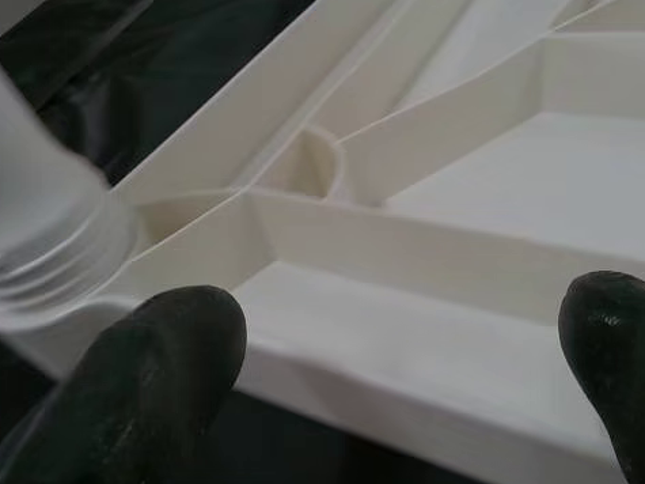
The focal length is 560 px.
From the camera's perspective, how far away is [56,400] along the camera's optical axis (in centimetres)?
6.5

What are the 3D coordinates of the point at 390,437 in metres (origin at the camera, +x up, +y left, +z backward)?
(-0.045, -0.016, -0.125)

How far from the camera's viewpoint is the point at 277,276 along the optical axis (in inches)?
6.74

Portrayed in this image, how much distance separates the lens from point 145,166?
0.179 m

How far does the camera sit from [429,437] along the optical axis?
4.64 inches

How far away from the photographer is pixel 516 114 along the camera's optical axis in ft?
0.650

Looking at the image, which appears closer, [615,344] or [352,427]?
[615,344]

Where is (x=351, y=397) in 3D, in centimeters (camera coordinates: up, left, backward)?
(-3.4, -0.6, -12.1)

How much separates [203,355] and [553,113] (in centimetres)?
16.4

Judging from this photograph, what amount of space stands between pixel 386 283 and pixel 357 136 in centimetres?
5.3

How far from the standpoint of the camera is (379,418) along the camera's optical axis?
0.399ft

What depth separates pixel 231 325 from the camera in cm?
10.0

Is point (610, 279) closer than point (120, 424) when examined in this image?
No

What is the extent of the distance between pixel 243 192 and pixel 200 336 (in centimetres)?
8.1

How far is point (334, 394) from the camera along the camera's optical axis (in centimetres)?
12.3

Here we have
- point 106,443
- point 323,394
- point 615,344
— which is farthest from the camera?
point 323,394

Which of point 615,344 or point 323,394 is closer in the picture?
point 615,344

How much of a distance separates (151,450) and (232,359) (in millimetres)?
33

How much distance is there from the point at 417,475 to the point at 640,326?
68mm

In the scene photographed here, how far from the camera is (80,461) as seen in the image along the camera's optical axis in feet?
0.187

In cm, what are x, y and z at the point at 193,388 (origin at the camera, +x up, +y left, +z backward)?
(-2.1, 1.9, -8.2)

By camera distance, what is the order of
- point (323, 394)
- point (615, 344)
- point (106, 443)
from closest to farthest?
1. point (106, 443)
2. point (615, 344)
3. point (323, 394)

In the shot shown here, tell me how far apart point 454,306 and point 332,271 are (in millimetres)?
39
